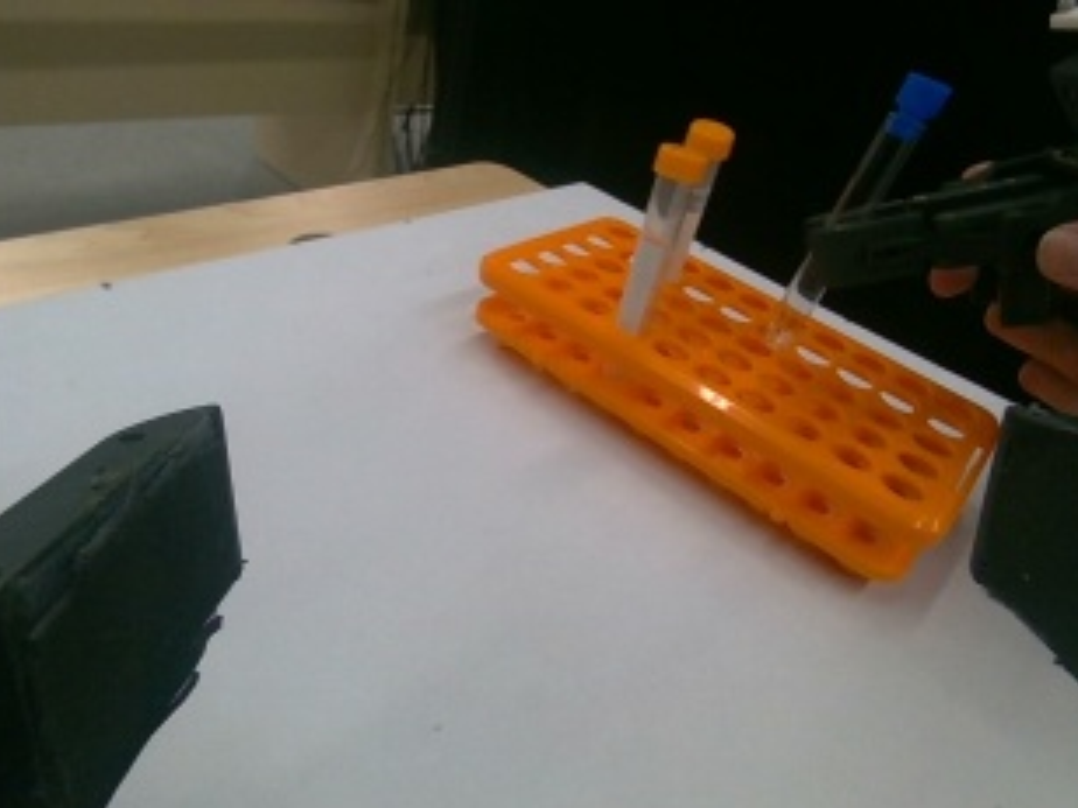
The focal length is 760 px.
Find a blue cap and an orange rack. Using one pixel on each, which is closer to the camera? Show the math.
Blue cap: pixel (918, 99), depth ≈ 28.7 cm
Orange rack: pixel (764, 410), depth ≈ 33.5 cm
Comparison: 28.7 < 33.5
Closer: blue cap
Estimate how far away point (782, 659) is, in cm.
28.4
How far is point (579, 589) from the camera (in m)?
0.29
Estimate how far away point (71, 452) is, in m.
0.29
